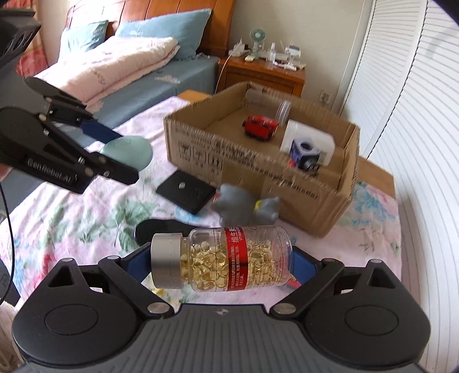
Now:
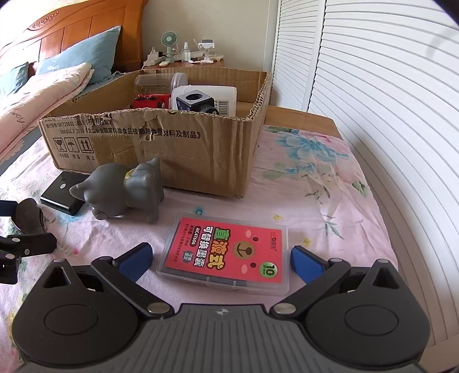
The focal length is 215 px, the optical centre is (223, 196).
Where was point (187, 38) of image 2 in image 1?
[274, 38]
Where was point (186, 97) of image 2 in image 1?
[300, 145]
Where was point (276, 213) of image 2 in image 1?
[339, 254]
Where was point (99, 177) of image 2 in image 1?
[236, 202]
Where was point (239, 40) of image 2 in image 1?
[323, 53]
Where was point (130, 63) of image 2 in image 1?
[215, 48]
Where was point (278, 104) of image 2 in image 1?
hidden
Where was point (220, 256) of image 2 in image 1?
hidden
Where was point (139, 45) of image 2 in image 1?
[227, 34]
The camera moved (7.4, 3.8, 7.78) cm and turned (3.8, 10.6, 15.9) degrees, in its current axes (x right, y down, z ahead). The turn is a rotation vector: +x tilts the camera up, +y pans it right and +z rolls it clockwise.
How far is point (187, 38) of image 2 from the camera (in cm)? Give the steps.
Same point in image 1: (274, 38)
Lens distortion: too large to triangulate
Estimated depth: about 109.9 cm
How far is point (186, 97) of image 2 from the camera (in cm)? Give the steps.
Same point in image 1: (300, 145)
Lens distortion: too large to triangulate
Estimated depth: about 20.8 cm
